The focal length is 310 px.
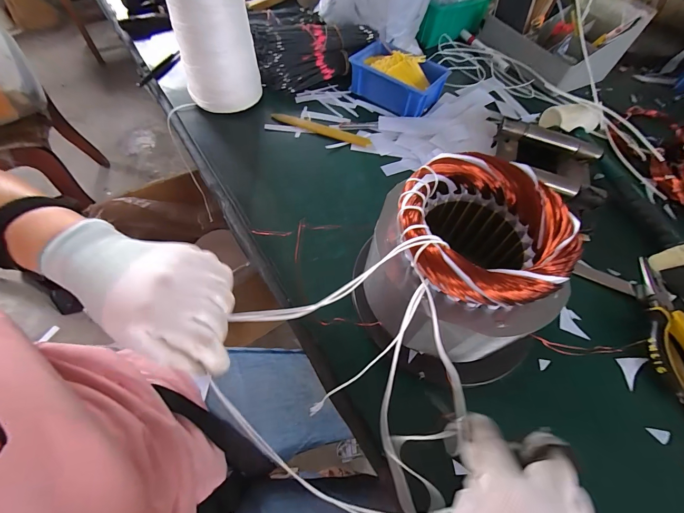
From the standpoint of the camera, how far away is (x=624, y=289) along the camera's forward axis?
38.0cm

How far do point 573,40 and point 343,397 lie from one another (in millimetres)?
718

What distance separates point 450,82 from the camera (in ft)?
1.99

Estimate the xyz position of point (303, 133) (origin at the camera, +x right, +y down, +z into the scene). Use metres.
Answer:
(-0.061, -0.195, 0.498)

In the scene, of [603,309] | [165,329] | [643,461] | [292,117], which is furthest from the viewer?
[292,117]

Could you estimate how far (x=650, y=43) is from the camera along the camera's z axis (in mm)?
693

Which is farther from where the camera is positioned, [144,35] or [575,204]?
[144,35]

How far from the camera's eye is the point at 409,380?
30.0cm

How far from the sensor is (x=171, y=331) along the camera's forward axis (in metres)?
0.23

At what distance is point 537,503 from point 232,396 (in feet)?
1.26

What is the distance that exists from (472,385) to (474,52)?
67.3 cm

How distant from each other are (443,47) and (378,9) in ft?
0.69

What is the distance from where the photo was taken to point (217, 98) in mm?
487

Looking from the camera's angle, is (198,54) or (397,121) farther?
(397,121)

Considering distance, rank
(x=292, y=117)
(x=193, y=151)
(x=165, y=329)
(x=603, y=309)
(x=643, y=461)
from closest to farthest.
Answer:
1. (x=165, y=329)
2. (x=643, y=461)
3. (x=603, y=309)
4. (x=193, y=151)
5. (x=292, y=117)

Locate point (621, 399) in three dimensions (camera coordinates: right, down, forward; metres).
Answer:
(0.274, 0.141, 0.309)

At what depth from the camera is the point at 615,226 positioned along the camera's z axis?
416mm

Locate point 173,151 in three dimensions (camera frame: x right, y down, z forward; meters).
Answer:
(-0.847, -0.529, 1.579)

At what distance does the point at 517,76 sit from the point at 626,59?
294mm

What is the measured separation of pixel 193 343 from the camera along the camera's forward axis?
230mm

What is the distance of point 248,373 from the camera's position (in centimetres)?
46.3

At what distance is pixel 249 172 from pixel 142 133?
1515 mm

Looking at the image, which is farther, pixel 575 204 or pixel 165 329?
pixel 575 204
